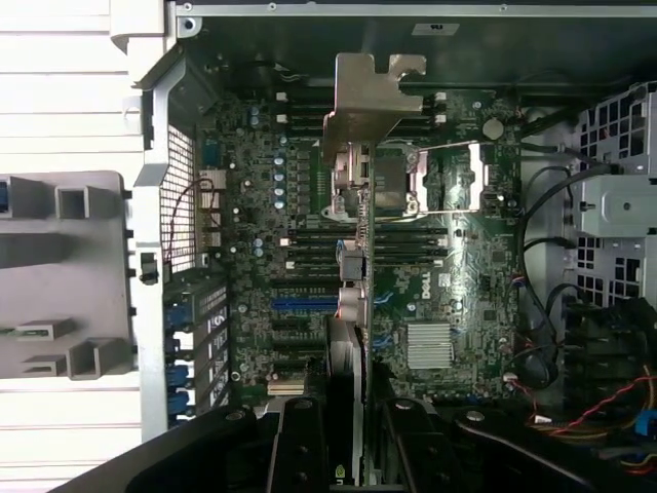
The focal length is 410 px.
Which is at less depth: the silver-grey metal bracket located at column 364, row 98 or the square processor socket located at column 441, row 185?
Answer: silver-grey metal bracket
How far away does the point at column 215, row 151 sit from the point where this was shot? I need it in centimeters.
Answer: 38.1
From the point at column 29, row 370, how far is the point at column 128, row 280? I need it in centimeters.
Answer: 12.4
Can you measure the silver-grey metal bracket located at column 364, row 98 to the point at column 108, row 44? I need it in centimeters.
Answer: 40.5
